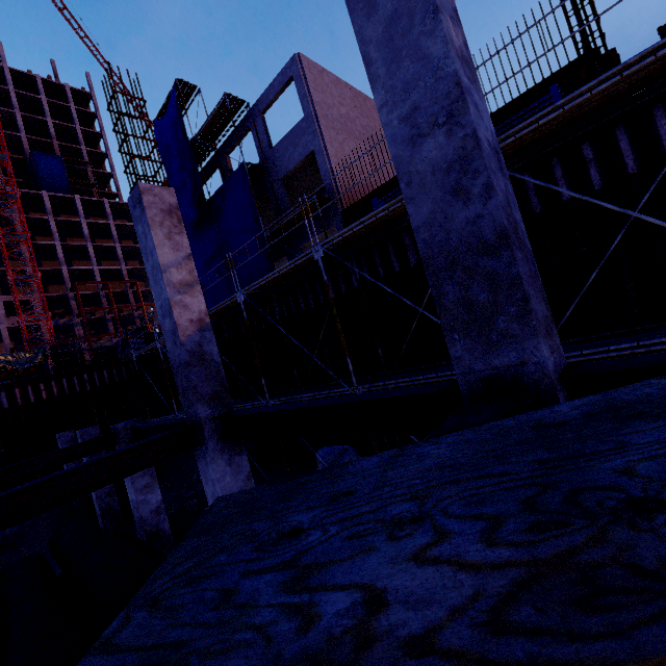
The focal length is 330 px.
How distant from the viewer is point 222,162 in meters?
21.9

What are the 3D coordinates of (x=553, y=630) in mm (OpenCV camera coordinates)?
(389, 525, 588)

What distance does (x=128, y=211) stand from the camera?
61.9m

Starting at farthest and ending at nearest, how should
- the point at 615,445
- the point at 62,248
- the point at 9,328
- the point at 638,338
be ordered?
the point at 62,248 > the point at 9,328 > the point at 638,338 > the point at 615,445

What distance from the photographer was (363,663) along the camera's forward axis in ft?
2.05

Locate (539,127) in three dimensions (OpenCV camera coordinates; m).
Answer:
(3.65, -3.63, 5.89)

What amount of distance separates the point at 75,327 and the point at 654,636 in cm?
6265

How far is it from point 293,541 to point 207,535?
44 cm

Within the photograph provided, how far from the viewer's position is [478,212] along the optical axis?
7.34 feet

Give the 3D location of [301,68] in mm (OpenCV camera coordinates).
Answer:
(-1589, -13259, 16672)

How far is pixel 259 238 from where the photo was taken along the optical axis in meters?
17.9

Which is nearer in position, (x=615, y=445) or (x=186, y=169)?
(x=615, y=445)

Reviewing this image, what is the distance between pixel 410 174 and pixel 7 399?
23272mm

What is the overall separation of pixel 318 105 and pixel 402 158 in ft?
57.5

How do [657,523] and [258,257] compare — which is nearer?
[657,523]

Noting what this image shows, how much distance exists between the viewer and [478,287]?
2312 mm

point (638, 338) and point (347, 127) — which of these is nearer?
point (638, 338)

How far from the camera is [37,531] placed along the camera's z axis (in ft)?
49.4

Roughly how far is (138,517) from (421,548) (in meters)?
10.5

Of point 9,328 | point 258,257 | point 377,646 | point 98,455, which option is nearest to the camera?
point 377,646

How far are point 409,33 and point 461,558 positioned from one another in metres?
3.07

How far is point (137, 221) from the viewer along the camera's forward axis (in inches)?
230

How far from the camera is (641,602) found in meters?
0.59
